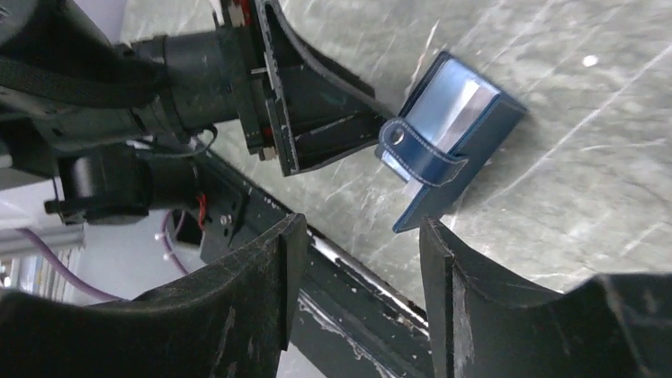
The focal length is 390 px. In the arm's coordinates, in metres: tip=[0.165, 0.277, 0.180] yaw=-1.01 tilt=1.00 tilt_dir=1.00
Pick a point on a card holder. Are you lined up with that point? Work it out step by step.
Card holder: at (459, 117)
Spot straight below the gripper: (495, 199)
Error right in the image ≈ -0.012 m
Error up in the image ≈ 0.057 m
Image right, in the arm's axes = (cos(yaw), sin(yaw)) = (cos(-1.01), sin(-1.01)) = (0.532, -0.847)
Image up, in the arm's axes = (-sin(yaw), cos(yaw)) = (0.847, 0.532)
Move = error right · image right + error up · image up = -0.012 · (0.532, -0.847) + 0.057 · (0.847, 0.532) = (0.042, 0.040) m
Goal = tip + move = (0.165, 0.277) + (0.042, 0.040) = (0.207, 0.317) m
Length of the move = √(0.042² + 0.040²) = 0.058 m
Lined up (within 0.02 m)? 0.058 ≥ 0.02, so no
